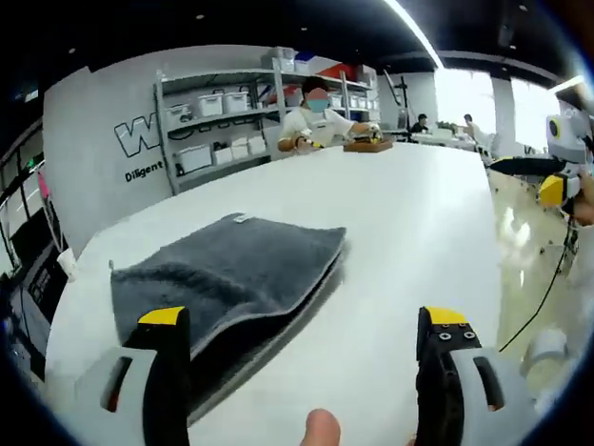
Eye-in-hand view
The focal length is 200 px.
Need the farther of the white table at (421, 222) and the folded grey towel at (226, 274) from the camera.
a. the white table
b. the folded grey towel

a

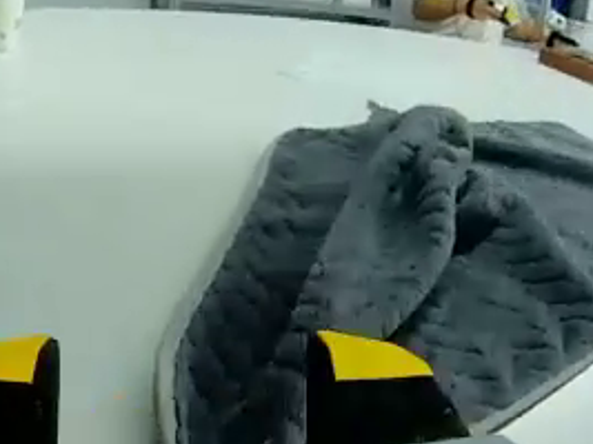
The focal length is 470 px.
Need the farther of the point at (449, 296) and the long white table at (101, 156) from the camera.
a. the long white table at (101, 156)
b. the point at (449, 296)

a

